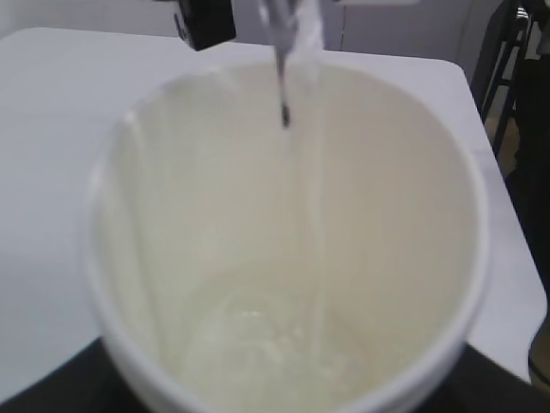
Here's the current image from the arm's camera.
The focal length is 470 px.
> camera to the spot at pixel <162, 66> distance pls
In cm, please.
54.4 cm
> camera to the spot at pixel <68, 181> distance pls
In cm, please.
36.5 cm
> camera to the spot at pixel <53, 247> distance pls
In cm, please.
30.7 cm
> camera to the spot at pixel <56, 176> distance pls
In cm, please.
37.0 cm
